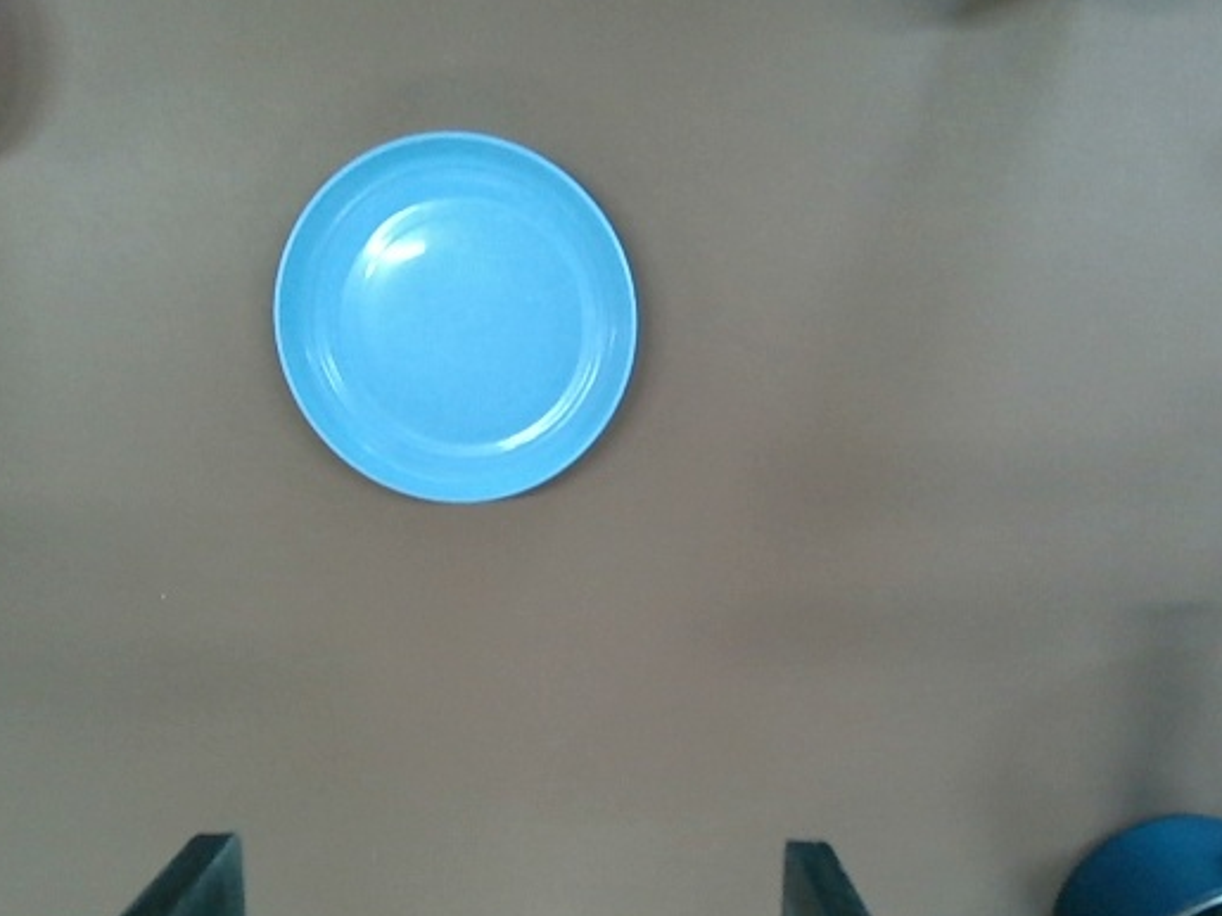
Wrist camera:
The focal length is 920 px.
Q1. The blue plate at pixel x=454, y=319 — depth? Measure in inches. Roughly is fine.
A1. Around 20 in

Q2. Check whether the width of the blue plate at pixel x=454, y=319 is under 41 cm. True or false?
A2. True

